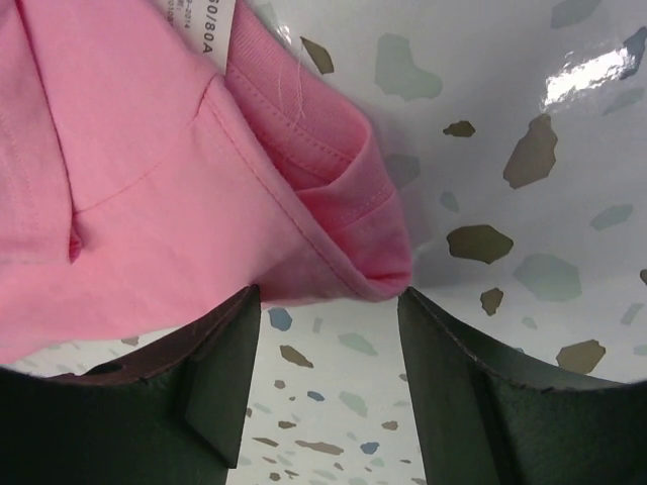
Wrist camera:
Seen from the camera, the spot at column 590, row 209 lies further off than the spot at column 475, row 373 by about 48 millimeters.
A straight line from the spot at column 590, row 209 to the white tag seen at column 207, row 18 would be 127 millimeters long.
Measured in 3D, the distance from the spot at column 248, row 343 to the spot at column 69, row 433 is 82 millimeters.
Measured from the camera, the closer of the spot at column 248, row 343 and the spot at column 463, row 40 is the spot at column 463, row 40.
Of the spot at column 69, row 433 and the white tag seen at column 207, row 18, the more distant from the viewpoint is the white tag seen at column 207, row 18.
The spot at column 315, row 260 is at a depth of 135 millimeters.
The camera is separated from the spot at column 94, row 100 by 136 millimeters.
The Euclidean distance from the spot at column 463, row 40 to the spot at column 475, row 373 measures 85 millimeters.
